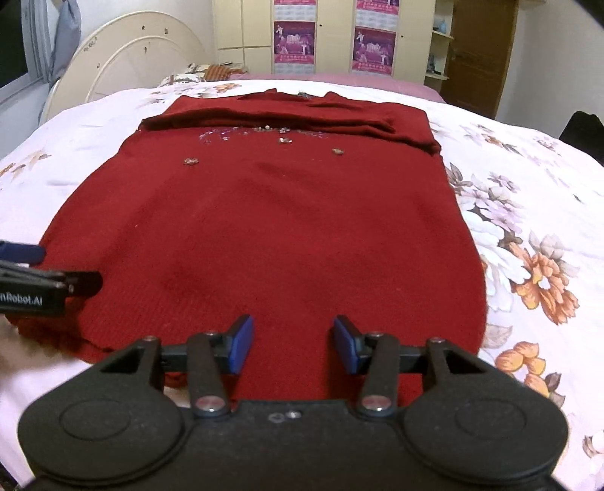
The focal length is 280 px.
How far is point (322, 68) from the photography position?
2.247 m

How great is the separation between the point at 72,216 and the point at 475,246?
0.390 metres

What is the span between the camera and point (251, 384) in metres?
0.131

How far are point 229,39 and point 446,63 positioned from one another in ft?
7.624

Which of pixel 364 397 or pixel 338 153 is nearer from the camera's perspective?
pixel 364 397

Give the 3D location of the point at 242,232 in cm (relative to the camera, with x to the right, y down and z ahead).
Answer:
(-4.0, -1.9, 20.4)

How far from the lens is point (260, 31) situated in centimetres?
200.2

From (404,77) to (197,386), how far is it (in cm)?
296.8

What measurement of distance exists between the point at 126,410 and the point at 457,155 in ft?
1.493

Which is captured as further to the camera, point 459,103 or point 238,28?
point 459,103

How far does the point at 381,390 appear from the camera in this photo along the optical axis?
0.207ft

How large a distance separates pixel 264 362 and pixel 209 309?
0.047m

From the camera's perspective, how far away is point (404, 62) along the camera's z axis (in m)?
2.068

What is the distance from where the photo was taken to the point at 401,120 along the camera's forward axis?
1.213 feet

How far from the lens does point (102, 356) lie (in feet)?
0.436

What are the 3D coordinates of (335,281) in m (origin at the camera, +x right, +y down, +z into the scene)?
(0.024, 0.015, 0.176)

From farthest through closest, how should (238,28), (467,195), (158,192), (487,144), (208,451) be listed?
(238,28)
(487,144)
(467,195)
(158,192)
(208,451)

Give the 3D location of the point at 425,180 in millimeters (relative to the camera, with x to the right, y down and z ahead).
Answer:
(135, -81, 267)

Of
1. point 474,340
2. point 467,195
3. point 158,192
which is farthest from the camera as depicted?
point 467,195

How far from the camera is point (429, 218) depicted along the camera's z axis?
22.3 cm

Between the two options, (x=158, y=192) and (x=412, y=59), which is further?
(x=412, y=59)

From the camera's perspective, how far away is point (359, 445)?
45mm

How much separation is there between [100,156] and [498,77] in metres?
3.787
